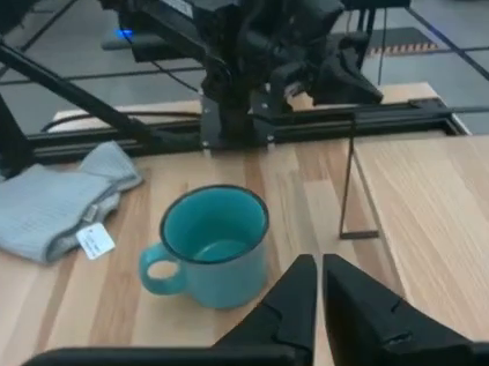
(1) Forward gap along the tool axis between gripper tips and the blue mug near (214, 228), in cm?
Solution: Around 31.9 centimeters forward.
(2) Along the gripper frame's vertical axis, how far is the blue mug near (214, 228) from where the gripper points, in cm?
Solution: The TCP, moving up or down in the end effector's frame to center on the blue mug near (214, 228), needs to go 13.3 centimeters down.
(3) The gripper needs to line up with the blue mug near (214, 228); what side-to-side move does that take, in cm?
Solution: For the blue mug near (214, 228): 9.2 centimeters to the left.
